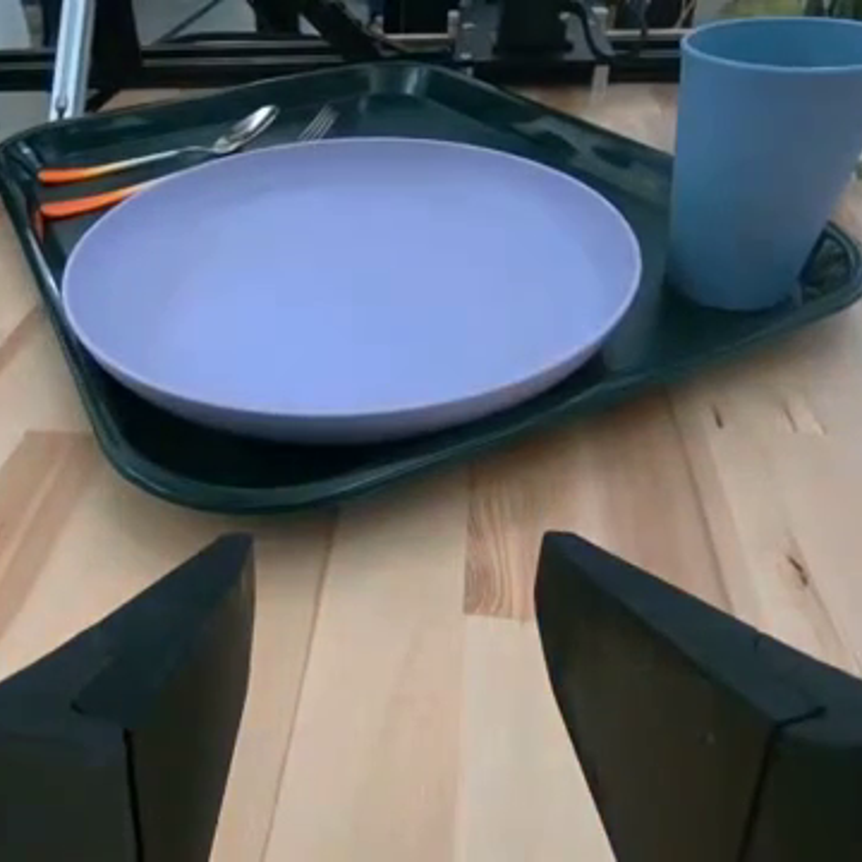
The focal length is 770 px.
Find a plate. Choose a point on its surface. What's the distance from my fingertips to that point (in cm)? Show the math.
Where the fingertips would meet: at (395, 569), depth ≈ 10.9 cm
Plate: at (343, 290), depth ≈ 37.9 cm
Forward = object depth - fingertip depth = 37.9 - 10.9 = 27.0 cm
Right of the fingertips ≈ 0.1 cm
Down from the fingertips ≈ -9.0 cm
Straight-line distance = √(forward² + right² + down²) = √(27.0² + 0.1² + (-9.0)²) = 28.5 cm
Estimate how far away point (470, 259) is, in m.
0.396
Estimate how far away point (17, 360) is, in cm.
36.0
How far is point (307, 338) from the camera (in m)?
0.346
